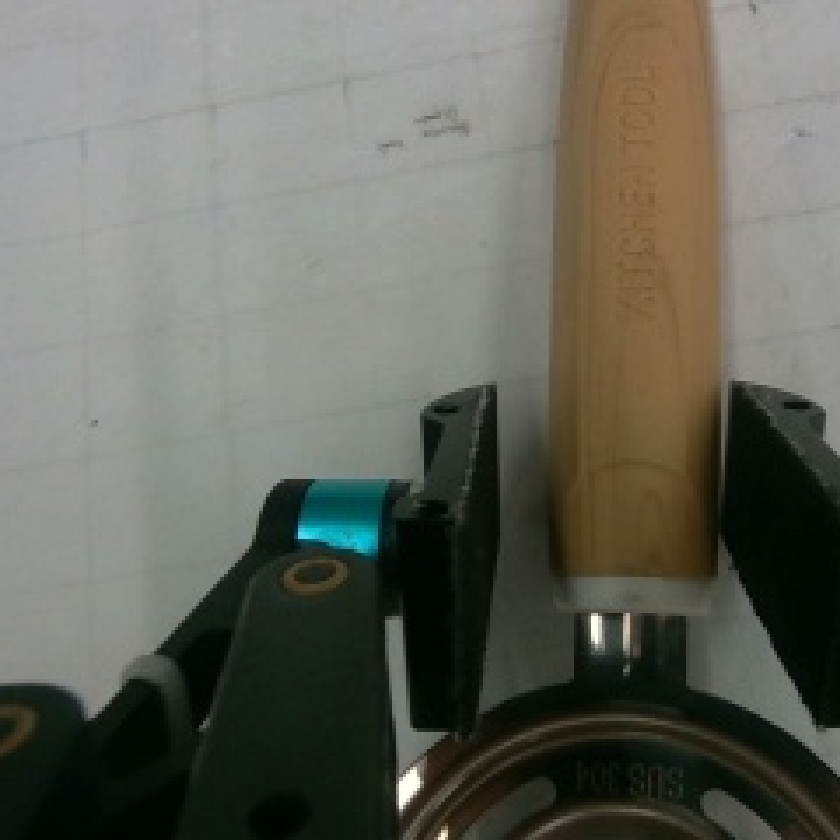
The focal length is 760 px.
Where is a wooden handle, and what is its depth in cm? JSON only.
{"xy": [635, 348], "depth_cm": 9.6}
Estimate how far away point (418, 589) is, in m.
0.07
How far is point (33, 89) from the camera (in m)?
0.14
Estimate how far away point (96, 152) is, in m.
0.13
